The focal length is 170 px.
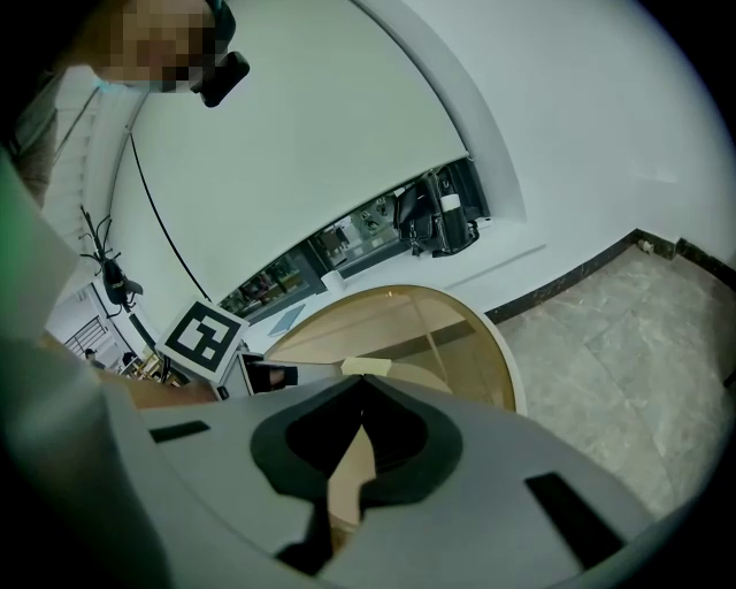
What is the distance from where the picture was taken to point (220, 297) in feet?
3.23

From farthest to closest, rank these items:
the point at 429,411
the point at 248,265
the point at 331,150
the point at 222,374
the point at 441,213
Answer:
the point at 248,265
the point at 331,150
the point at 441,213
the point at 222,374
the point at 429,411

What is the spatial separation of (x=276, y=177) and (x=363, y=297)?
2.140 feet

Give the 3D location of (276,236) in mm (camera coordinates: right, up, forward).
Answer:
(-418, 265, 756)

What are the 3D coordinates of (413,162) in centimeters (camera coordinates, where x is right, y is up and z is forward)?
(18.8, 49.6, 56.3)

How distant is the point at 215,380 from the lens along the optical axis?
0.344 feet

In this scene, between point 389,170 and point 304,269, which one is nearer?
point 389,170

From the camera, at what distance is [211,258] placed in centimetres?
85.2

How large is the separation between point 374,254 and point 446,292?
623 mm

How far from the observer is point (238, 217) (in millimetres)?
726

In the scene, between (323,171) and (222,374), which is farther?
(323,171)

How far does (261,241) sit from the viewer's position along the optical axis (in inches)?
30.45

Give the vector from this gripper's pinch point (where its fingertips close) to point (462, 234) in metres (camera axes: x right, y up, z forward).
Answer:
(0.337, 0.247, 0.414)

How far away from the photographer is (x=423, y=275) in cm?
56.3

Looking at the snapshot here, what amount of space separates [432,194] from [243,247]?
0.92m

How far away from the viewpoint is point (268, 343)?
78.2 cm

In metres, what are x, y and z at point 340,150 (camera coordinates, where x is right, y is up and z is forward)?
(-0.091, 0.555, 0.565)

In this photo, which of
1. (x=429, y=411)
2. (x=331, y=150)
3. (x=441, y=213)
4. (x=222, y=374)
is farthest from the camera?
(x=331, y=150)

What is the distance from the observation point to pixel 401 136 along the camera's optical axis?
20.47 inches

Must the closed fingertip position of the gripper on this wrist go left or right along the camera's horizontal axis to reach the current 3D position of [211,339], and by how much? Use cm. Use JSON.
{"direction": "left", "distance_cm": 12.6}

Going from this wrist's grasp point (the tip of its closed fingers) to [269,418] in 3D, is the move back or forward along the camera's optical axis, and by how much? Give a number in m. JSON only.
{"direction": "back", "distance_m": 0.054}

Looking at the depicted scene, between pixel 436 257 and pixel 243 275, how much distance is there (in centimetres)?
99.9

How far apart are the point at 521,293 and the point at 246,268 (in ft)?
4.38

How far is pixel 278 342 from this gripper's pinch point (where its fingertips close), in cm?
50.0

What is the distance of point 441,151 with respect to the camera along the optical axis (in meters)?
0.53

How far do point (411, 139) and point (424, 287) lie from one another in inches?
23.40
